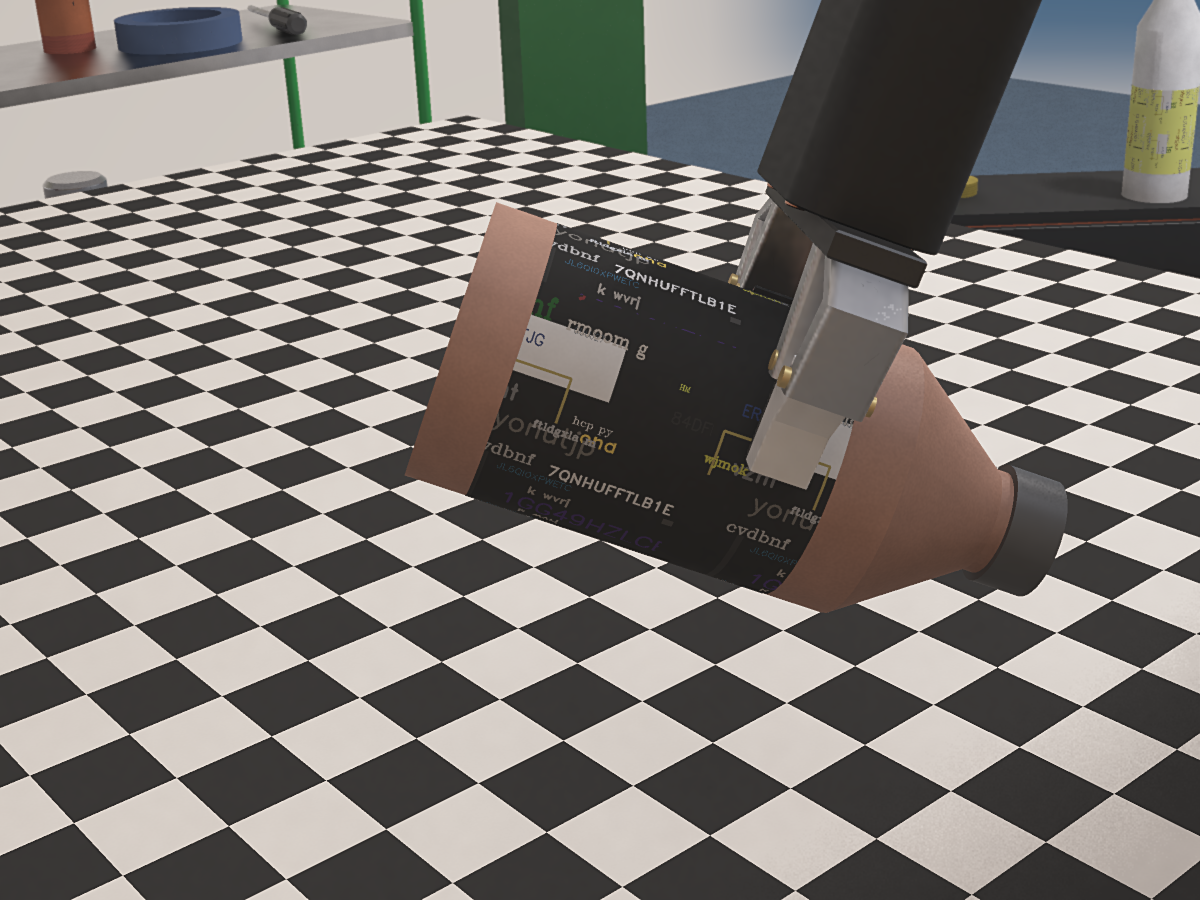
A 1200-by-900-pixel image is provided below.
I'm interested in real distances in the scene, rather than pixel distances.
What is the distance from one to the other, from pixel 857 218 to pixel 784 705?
0.194 m

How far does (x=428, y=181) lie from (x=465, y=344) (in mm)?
784

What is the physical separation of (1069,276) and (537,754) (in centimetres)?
51.1

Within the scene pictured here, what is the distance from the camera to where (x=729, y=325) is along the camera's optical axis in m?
0.360

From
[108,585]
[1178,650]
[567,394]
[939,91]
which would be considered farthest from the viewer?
[108,585]

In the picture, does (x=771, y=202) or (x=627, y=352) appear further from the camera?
(x=771, y=202)

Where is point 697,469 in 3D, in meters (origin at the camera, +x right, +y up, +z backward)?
(0.022, -0.004, -0.354)

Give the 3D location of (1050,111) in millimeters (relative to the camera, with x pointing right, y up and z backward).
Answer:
(1538, 1155, -5477)

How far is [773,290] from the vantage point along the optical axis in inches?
16.31

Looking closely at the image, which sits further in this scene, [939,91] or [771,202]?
[771,202]

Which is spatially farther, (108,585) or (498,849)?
(108,585)

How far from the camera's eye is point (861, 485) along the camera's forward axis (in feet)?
1.169

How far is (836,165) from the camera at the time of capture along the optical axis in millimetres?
333

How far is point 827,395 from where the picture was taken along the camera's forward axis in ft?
1.058

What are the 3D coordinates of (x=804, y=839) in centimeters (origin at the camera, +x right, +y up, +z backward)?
(5.4, -10.3, -42.3)

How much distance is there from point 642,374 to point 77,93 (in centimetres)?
103.6

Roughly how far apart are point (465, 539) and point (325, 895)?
203 millimetres

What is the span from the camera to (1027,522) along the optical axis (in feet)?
1.247

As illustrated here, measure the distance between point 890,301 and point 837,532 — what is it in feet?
0.207

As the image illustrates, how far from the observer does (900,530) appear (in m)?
0.361

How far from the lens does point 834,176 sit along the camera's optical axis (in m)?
0.333

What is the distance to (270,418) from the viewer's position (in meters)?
0.713

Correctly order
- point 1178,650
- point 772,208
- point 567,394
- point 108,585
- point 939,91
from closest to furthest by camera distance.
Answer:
point 939,91 → point 567,394 → point 772,208 → point 1178,650 → point 108,585
